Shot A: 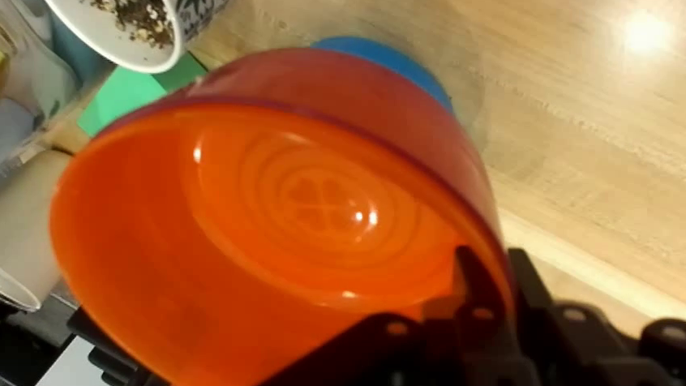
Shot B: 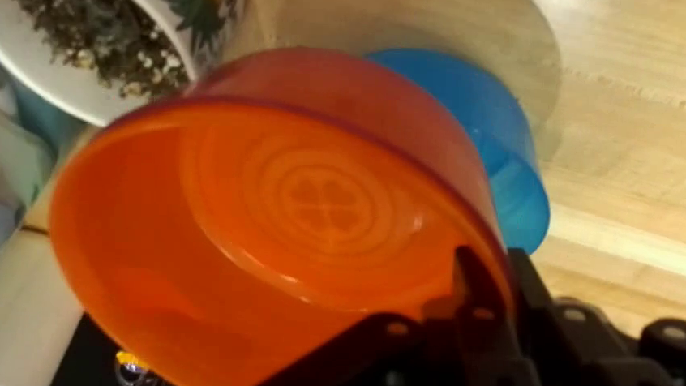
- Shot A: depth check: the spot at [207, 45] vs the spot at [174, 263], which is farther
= spot at [207, 45]
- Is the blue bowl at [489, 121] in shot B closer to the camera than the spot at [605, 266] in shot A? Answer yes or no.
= yes
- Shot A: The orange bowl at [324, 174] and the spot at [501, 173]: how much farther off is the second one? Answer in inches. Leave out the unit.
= 4.6
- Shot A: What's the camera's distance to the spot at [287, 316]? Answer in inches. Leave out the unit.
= 8.7
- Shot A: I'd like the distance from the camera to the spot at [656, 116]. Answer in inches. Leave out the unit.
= 9.6
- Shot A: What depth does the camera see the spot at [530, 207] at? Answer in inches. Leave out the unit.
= 12.7
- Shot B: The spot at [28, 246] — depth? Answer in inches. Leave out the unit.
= 18.7
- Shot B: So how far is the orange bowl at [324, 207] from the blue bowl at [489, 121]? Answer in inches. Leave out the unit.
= 2.7
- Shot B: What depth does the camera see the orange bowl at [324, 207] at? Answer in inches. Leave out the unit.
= 7.9
